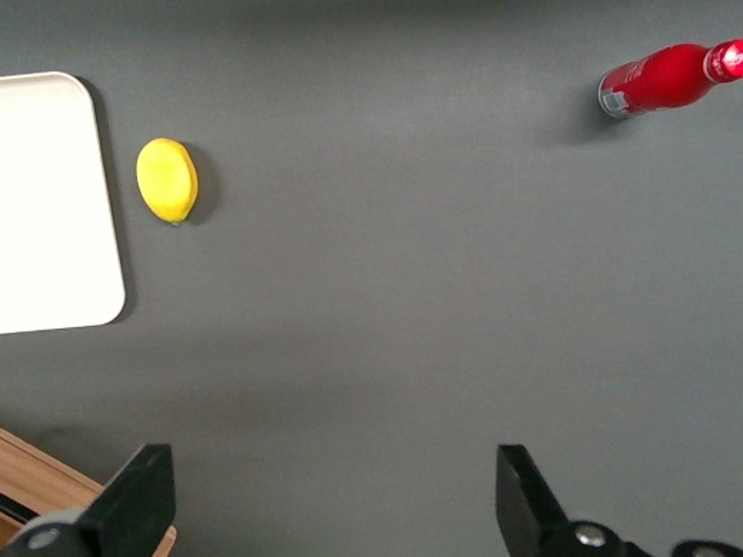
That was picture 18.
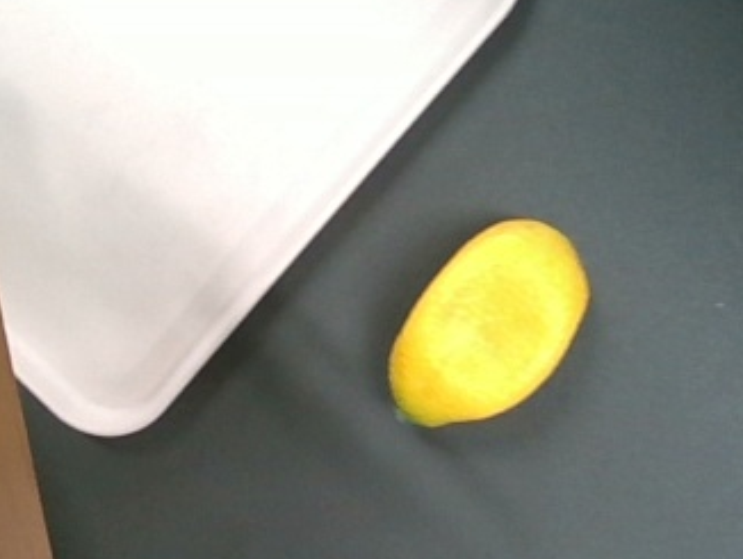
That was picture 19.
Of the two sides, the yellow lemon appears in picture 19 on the right.
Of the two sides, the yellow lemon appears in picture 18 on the left.
